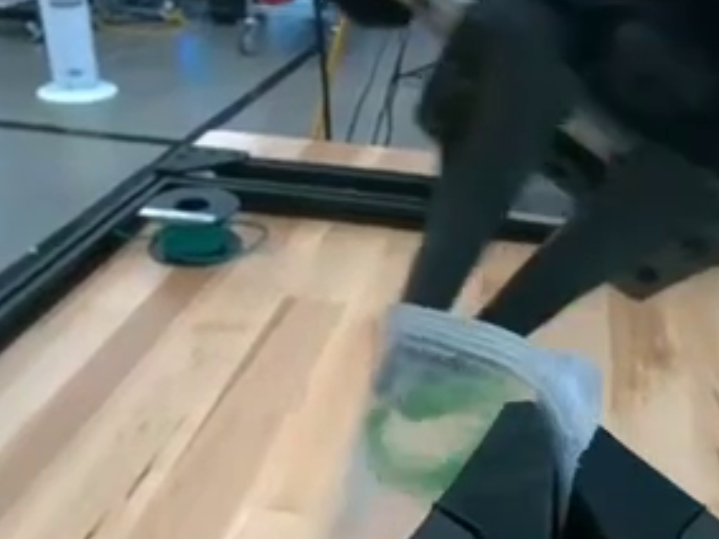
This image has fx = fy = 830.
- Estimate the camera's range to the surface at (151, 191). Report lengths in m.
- Approximately 0.679 meters
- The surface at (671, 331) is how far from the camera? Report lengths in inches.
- Approximately 20.8 inches
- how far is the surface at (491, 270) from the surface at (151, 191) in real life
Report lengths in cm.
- Approximately 27.8 centimeters
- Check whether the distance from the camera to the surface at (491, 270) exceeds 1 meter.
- No
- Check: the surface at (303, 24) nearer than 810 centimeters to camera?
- Yes
